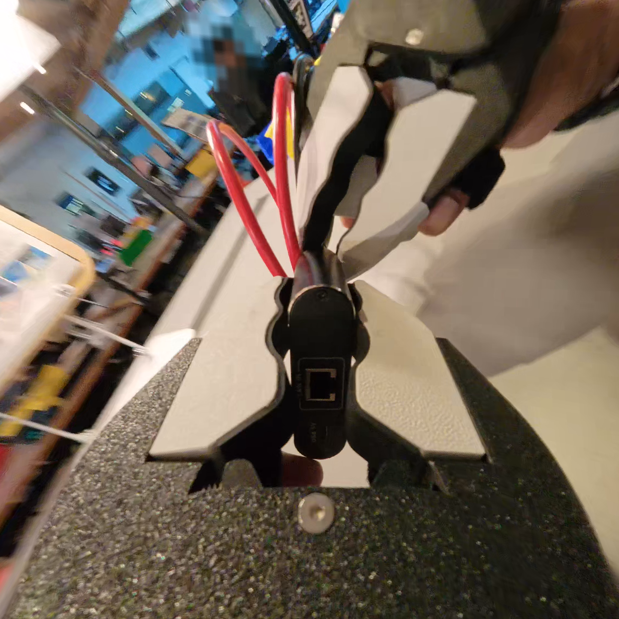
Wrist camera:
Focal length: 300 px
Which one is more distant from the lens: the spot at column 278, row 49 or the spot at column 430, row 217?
the spot at column 278, row 49
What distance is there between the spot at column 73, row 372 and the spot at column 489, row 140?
1794 millimetres
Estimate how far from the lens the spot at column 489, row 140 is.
109 millimetres
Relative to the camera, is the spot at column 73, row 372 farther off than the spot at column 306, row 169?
yep
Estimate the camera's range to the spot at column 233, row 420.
69 millimetres
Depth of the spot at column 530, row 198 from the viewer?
219 millimetres
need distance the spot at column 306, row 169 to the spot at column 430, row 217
64 millimetres
